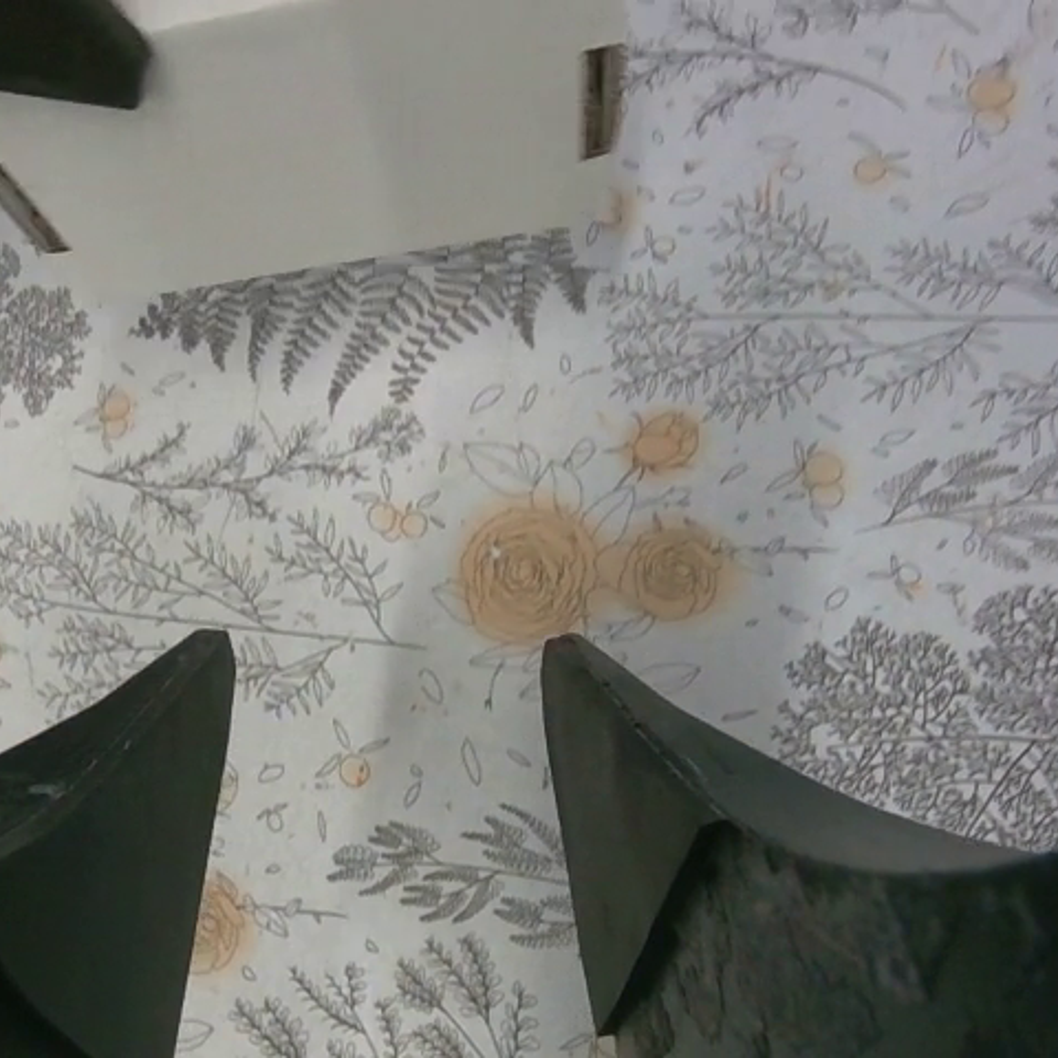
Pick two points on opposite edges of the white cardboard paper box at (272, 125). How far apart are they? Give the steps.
Physical size ≈ 12.3 cm
Edge pixels: (0, 168), (618, 71)
Size in the image = √((618 - 0)² + (168 - 71)²) = 626 px
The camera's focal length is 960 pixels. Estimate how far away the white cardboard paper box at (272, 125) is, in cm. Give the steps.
Distance = focal length × physical size / size in the image = 960 × 12.3 / 626 = 18.9 cm
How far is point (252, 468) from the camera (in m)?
0.313
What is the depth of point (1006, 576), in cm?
25.4
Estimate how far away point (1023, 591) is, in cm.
25.3
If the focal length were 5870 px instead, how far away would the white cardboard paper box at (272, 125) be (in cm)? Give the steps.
Distance = focal length × physical size / size in the image = 5870 × 12.3 / 626 = 115.3 cm
